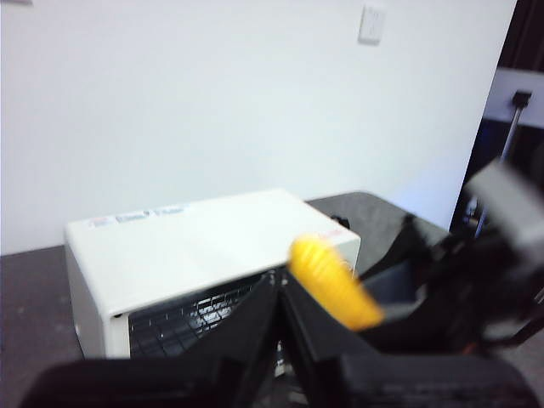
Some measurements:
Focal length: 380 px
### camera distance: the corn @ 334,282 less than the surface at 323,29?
Yes

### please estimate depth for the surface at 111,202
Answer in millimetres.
Roughly 831 mm.

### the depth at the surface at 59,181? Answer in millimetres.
I'd estimate 757 mm.

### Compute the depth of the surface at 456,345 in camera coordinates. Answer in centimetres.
Looks like 26.1 cm.

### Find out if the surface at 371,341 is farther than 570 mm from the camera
No

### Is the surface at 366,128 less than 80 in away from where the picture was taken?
Yes

